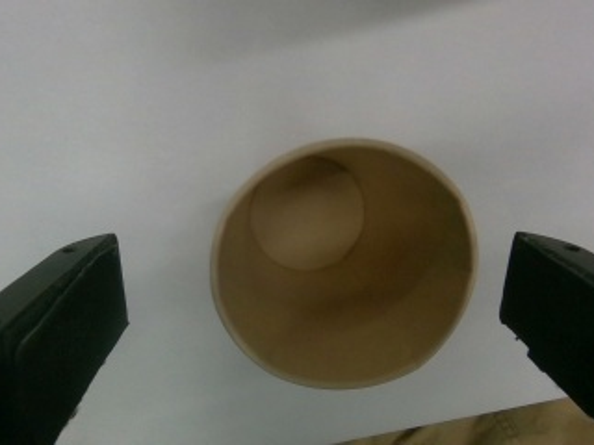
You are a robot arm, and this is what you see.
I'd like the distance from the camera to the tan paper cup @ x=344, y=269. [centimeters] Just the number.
18.1
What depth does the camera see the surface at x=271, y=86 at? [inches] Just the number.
6.7
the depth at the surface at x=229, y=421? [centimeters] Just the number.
21.2
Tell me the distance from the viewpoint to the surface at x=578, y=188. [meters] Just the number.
0.200
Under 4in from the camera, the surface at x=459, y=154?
no
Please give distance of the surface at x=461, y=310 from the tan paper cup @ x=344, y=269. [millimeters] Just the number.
76
